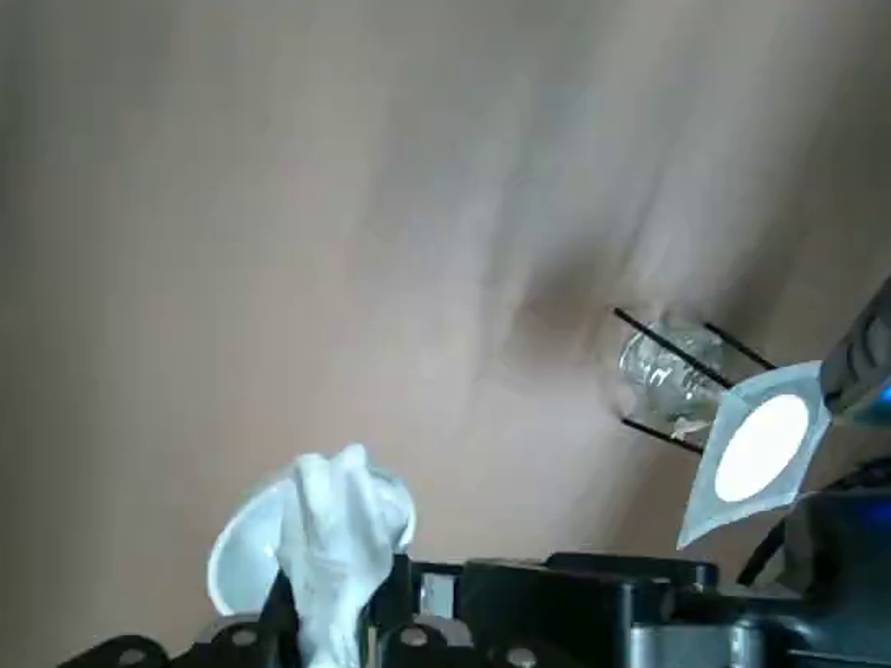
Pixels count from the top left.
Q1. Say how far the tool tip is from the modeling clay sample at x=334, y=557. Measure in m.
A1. 0.026

